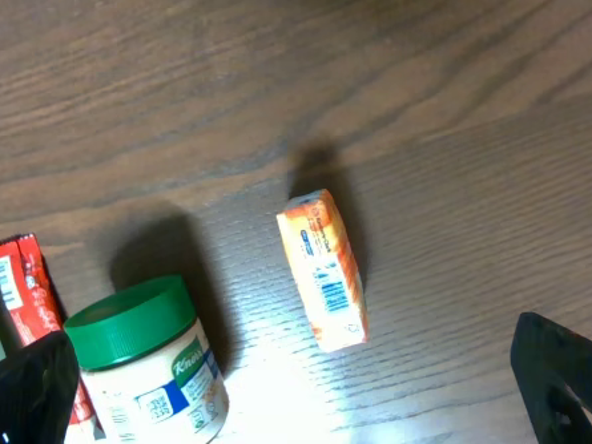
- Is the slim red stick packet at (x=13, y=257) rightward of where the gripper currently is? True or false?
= False.
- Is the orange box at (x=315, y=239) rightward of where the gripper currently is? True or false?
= True.
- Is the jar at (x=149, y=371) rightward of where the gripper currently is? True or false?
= False.
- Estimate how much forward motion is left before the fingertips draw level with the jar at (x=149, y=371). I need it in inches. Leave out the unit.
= 3.3
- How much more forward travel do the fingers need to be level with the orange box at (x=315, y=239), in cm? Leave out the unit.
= 10.8
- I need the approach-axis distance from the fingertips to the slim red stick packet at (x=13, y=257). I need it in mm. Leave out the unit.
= 157
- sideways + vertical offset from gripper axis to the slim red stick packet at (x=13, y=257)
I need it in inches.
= 6.7 to the left, then 2.8 down
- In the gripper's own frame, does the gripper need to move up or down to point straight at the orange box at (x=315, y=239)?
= down
